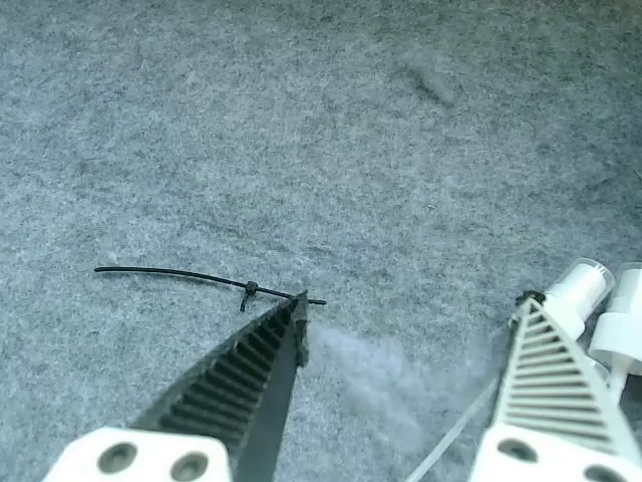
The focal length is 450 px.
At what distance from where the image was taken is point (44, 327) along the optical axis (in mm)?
208

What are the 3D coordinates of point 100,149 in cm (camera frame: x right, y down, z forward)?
(-11.5, -4.8, 23.9)

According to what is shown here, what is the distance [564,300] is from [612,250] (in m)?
0.045

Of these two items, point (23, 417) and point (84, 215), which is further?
point (84, 215)

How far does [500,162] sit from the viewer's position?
0.721ft

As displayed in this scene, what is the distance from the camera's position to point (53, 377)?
7.86 inches

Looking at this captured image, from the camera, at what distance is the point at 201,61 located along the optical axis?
0.833 ft

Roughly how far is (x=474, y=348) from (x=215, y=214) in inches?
5.26

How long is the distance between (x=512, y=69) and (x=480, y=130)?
0.041 meters

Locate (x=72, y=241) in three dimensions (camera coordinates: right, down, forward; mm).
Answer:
(-121, 0, 222)

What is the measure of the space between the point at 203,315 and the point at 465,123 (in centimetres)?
15.9

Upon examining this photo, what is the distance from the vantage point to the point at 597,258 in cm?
20.0

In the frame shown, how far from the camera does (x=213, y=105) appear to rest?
243 mm

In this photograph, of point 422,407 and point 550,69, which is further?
point 550,69

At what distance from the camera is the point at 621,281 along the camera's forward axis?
0.612 feet

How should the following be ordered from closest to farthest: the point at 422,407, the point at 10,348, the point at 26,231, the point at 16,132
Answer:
the point at 422,407
the point at 10,348
the point at 26,231
the point at 16,132

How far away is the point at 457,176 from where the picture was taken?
219mm

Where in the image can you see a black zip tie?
(190, 273)
